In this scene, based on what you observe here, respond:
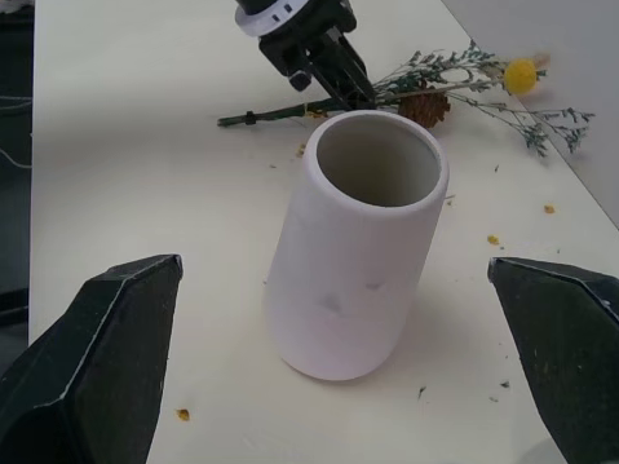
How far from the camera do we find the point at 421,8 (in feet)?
1.731

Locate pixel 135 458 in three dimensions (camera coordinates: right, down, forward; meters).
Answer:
(-0.026, 0.034, 0.075)

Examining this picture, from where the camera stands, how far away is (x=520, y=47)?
481 mm

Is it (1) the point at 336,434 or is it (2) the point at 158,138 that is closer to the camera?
(1) the point at 336,434

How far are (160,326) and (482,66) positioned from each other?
0.435 m

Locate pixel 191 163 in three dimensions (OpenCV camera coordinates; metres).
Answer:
(-0.087, -0.051, 0.375)

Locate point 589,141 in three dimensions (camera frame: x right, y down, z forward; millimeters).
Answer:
(234, -76, 428)

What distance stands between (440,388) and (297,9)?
23.4cm

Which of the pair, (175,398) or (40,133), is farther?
(40,133)

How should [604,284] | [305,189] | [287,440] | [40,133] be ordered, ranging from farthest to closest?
[40,133] → [287,440] → [305,189] → [604,284]

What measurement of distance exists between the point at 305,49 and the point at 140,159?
0.479 ft

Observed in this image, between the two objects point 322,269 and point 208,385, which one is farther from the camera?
point 208,385

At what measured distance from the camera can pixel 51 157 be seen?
35.8 centimetres

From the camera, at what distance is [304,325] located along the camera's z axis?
0.246 metres

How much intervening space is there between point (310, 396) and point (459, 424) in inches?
3.34

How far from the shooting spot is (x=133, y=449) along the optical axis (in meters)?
0.075

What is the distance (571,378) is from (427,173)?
140 millimetres

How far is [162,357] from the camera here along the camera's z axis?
0.296 ft

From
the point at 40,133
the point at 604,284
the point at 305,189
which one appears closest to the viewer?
the point at 604,284

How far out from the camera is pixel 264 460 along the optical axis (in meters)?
0.266

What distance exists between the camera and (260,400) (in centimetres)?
28.3

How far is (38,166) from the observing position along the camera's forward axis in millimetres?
350

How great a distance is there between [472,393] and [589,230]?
0.169 meters
